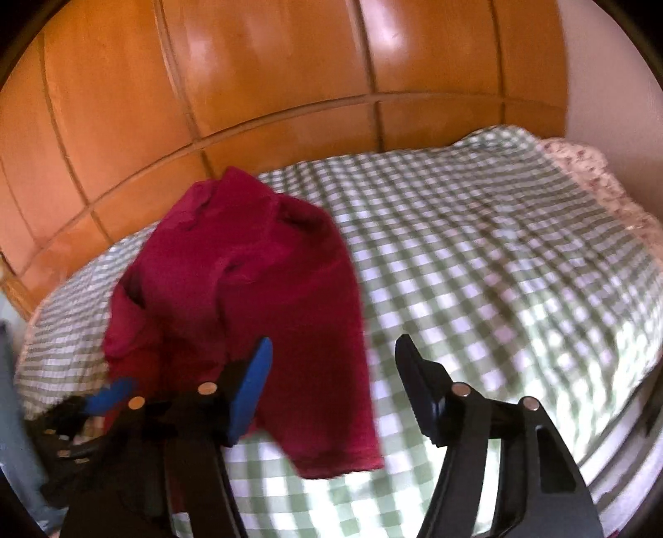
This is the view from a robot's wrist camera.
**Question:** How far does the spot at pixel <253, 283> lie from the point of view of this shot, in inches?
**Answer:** 9.5 inches.

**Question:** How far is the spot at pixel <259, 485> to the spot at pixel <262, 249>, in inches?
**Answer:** 8.8 inches.

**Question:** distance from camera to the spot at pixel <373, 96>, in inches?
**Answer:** 17.5 inches.

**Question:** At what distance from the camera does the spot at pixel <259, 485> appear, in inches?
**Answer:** 5.2 inches.

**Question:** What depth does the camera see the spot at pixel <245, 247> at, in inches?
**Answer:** 9.9 inches.

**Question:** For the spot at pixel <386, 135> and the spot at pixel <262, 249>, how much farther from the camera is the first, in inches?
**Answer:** 9.7 inches.

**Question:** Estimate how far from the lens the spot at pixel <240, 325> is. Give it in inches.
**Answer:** 8.0 inches.

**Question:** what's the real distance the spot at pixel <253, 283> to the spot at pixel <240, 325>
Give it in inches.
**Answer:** 2.0 inches.

